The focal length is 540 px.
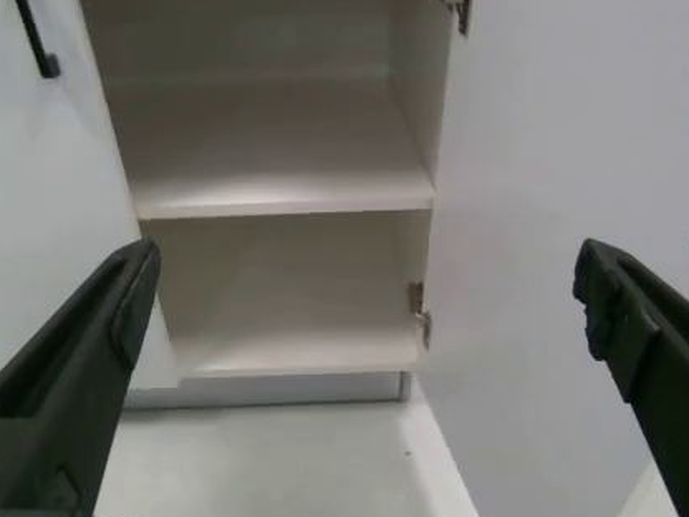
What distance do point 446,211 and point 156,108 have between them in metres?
0.538

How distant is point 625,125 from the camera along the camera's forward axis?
11.90 inches

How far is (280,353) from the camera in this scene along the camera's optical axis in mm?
824

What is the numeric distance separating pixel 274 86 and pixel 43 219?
488 millimetres

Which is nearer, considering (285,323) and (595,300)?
(595,300)

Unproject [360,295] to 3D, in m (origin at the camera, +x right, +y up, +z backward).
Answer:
(0.023, -0.063, -0.908)

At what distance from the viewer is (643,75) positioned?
0.929ft

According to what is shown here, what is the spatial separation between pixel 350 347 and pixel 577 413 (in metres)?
0.483

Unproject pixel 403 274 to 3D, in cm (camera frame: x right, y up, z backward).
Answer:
(9.3, -2.7, -89.6)

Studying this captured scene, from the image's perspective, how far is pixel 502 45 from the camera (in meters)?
0.449

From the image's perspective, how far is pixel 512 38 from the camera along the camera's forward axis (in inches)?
17.02

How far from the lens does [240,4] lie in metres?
0.908

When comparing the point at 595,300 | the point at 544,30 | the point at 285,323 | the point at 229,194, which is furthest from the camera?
the point at 285,323

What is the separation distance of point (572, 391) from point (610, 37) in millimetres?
229

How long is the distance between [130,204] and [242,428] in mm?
425

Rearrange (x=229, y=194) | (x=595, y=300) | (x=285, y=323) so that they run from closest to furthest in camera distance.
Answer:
(x=595, y=300) → (x=229, y=194) → (x=285, y=323)

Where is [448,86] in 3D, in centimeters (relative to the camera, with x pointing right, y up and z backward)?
(10.9, 18.4, -58.5)

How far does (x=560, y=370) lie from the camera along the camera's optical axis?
0.394 metres

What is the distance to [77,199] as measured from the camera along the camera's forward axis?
62.0 cm

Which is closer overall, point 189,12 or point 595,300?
point 595,300

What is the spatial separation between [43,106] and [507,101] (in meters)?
0.463

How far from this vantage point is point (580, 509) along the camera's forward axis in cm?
37.3

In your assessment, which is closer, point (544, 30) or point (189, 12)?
point (544, 30)
